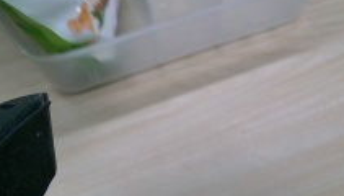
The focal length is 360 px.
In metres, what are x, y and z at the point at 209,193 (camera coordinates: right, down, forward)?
(0.024, 0.061, 0.223)

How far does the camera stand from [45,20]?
22.8 cm

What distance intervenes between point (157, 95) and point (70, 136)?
0.225 ft

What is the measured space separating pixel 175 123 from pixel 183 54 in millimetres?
59

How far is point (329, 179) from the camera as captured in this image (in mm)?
221

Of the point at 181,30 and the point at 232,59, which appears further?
the point at 232,59

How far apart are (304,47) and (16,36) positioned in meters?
0.21

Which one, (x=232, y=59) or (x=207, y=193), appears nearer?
(x=207, y=193)

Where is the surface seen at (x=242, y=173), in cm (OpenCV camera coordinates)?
(4.6, 5.0, 22.8)

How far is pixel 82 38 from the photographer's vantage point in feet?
0.79

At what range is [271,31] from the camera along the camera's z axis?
295 millimetres

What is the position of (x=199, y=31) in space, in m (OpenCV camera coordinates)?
(0.021, -0.048, 0.259)

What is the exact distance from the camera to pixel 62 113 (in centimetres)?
26.5

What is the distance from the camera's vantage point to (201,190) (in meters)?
0.22

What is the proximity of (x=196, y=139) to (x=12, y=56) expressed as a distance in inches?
6.79

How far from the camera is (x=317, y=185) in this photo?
0.22 meters

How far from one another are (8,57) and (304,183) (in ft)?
0.82

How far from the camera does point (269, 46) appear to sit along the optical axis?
0.29 m

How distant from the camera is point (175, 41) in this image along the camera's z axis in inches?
10.18

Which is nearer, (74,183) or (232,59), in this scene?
(74,183)

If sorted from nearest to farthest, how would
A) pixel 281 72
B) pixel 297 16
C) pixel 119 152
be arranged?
pixel 119 152 < pixel 281 72 < pixel 297 16

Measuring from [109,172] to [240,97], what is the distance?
0.352 ft

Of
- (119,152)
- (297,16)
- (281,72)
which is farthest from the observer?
(297,16)
